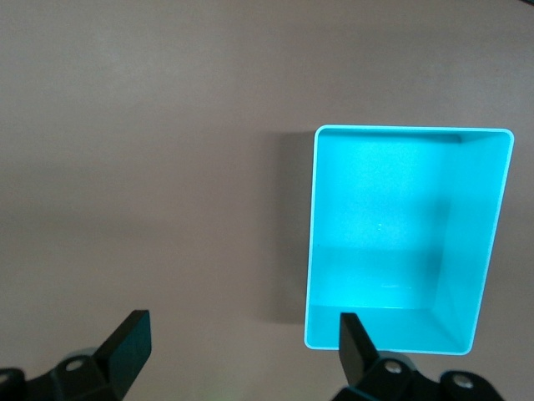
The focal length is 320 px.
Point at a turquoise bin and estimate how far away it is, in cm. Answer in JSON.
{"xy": [406, 198], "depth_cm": 50.7}
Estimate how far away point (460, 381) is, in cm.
9.4
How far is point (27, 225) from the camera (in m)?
0.56
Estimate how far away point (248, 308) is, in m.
0.58
